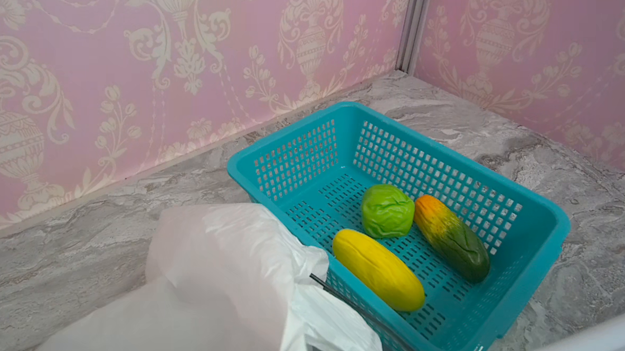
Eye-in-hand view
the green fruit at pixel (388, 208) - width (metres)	0.071
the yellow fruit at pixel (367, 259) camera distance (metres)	0.425
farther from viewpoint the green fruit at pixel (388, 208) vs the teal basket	teal basket
